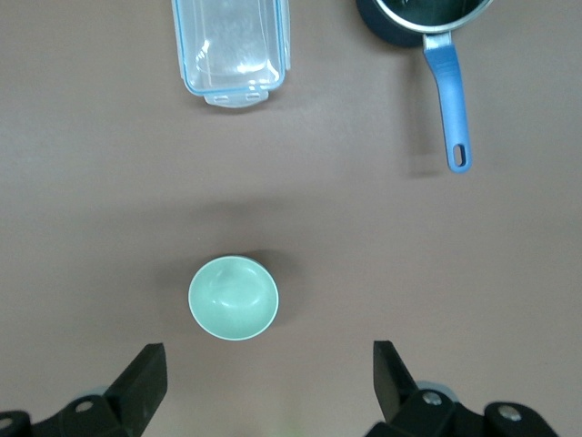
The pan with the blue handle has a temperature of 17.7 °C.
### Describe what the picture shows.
A small mint-green bowl, a clear container with a light blue rim and part of a blue-handled pan sit on a plain greyish-brown surface, with two black gripper fingers at the bottom edge.

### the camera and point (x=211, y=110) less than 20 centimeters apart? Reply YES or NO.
NO

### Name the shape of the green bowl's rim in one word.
Round

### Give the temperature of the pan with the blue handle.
17.7 °C

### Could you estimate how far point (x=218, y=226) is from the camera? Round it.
~56 centimeters

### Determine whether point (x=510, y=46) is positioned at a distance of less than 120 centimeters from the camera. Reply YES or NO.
YES

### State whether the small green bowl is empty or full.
The small green bowl is empty.

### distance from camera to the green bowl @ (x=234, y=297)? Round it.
~58 centimeters

